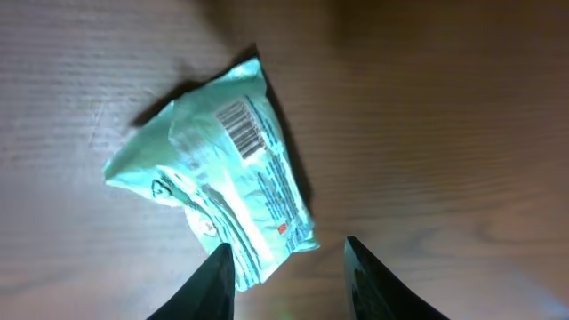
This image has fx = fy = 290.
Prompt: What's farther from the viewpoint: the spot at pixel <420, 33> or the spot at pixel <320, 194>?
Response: spot at pixel <320, 194>

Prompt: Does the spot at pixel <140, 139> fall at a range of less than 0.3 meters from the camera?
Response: yes

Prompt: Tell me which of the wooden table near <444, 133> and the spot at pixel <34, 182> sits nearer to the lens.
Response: spot at pixel <34, 182>

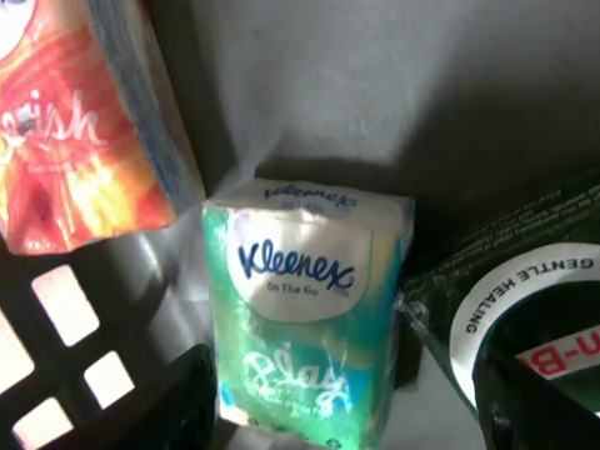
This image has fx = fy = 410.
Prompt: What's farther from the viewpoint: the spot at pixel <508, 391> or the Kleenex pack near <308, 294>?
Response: Kleenex pack near <308, 294>

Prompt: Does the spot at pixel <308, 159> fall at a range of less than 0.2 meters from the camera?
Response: yes

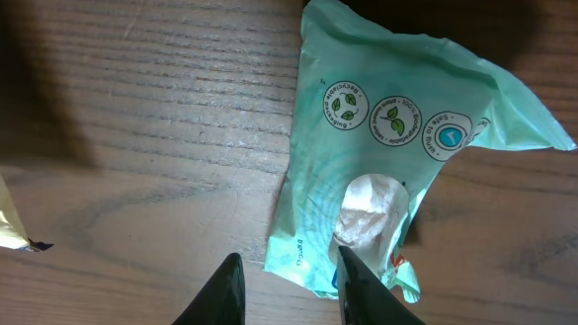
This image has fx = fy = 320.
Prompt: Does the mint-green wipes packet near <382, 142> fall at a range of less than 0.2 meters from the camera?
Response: yes

